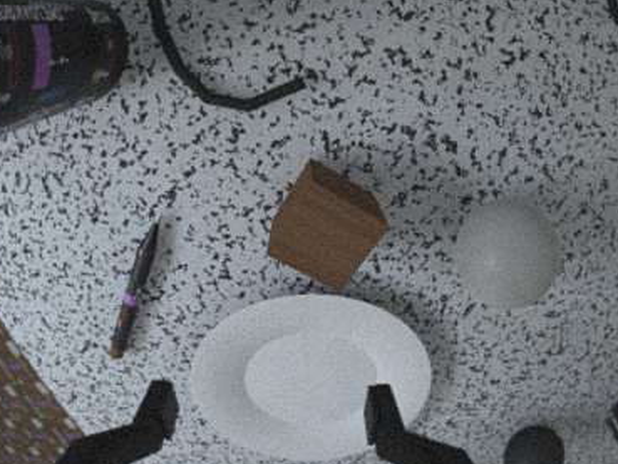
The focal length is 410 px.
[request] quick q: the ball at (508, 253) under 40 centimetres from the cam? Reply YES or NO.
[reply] YES
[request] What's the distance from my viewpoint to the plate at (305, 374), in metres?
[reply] 0.257 metres from the camera.
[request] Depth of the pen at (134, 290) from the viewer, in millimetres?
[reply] The camera is 221 millimetres from the pen at (134, 290).
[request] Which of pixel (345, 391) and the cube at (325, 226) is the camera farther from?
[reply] Pixel (345, 391) is further away.
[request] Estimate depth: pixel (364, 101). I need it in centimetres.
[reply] 18.9 centimetres or so.
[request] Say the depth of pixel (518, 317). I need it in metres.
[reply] Estimated at 0.245 metres.
